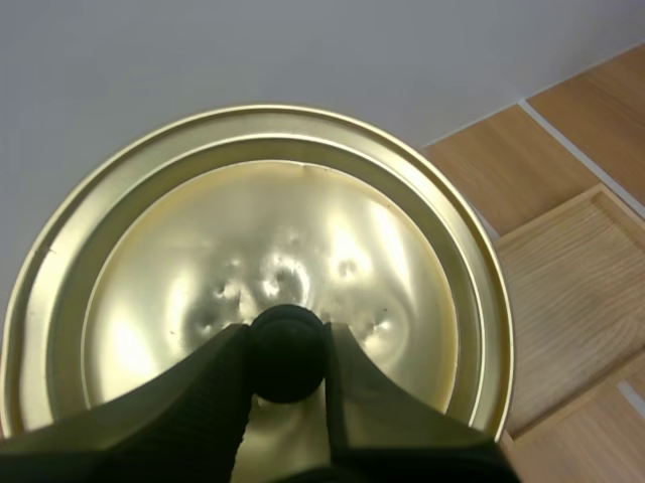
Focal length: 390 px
1. camera distance: the spot at pixel (174, 190) less than the spot at pixel (598, 40)? True or false?
true
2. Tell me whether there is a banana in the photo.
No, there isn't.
3. Give me the range from the camera to the round golden metal lid at (303, 231).
15.1 centimeters
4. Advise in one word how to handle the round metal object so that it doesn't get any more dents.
Gently
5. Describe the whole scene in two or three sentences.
A shiny, gold-coloured round metal object with a dented centre fills much of the view, with dark gripper fingers and a dark round shape in front of it. To the right, a shallow wooden tray rests on a wood-look surface with pale lines. A plain grey surface fills the top of the view.
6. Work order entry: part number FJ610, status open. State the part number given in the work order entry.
FJ610
